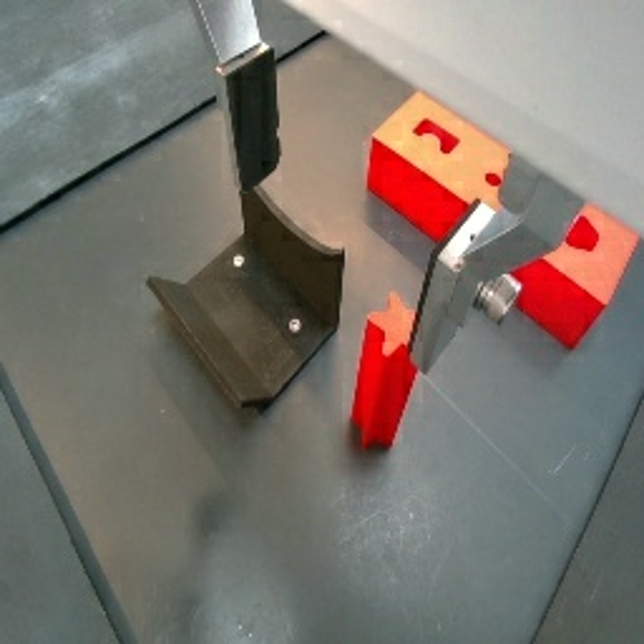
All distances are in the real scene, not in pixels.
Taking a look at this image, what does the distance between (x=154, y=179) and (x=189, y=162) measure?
0.134 ft

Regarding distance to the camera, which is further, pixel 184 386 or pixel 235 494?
pixel 184 386

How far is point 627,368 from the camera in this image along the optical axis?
33.0cm

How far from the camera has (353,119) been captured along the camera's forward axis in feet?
1.564

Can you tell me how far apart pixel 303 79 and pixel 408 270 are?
268 millimetres

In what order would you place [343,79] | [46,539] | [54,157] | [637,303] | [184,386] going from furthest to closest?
[343,79]
[54,157]
[637,303]
[184,386]
[46,539]

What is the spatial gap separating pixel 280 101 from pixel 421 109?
182 mm

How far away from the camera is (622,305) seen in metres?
0.359

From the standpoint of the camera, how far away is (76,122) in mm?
414

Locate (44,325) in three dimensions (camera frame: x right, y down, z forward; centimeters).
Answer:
(-23.6, 0.3, 33.9)

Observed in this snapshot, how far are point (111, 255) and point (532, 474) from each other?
0.390 metres

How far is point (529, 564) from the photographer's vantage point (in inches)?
10.31

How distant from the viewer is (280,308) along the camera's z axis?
34.3 centimetres

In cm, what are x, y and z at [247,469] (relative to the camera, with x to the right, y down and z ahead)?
(-4.9, 8.1, 28.8)

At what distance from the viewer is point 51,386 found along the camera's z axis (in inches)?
12.34

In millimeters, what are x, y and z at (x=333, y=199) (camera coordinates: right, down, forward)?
(20, -97, 414)

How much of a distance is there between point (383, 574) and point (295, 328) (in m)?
0.153

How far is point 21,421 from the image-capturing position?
30.1 cm

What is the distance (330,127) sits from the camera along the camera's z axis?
1.539 feet

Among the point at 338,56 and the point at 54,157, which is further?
the point at 338,56

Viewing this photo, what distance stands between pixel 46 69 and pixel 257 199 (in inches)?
10.50

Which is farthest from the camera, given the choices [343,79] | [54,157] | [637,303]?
[343,79]

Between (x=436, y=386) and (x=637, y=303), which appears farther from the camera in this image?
(x=637, y=303)
